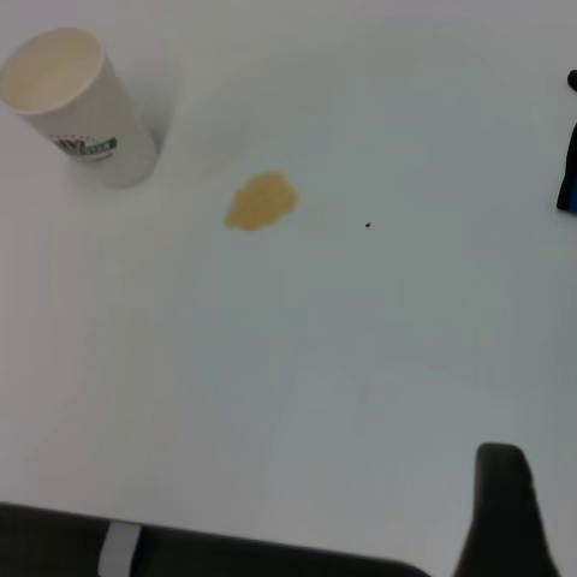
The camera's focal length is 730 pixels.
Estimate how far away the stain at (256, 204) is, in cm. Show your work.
Actual span ≈ 6.2 cm
Edge pixels: (227, 227), (287, 182)
Span in pixels = sqrt((287 - 227)^2 + (227 - 182)^2) = 75 px
Distance = focal length * actual span / span in pixels = 730 * 6.2 / 75 = 60.3 cm
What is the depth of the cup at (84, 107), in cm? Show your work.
Actual span ≈ 7.1 cm
Edge pixels: (55, 144), (114, 71)
Span in pixels = sqrt((114 - 55)^2 + (144 - 71)^2) = 94 px
Distance = focal length * actual span / span in pixels = 730 * 7.1 / 94 = 55.1 cm
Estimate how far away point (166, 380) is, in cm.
54.1
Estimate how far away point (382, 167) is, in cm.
59.5
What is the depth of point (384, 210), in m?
0.575
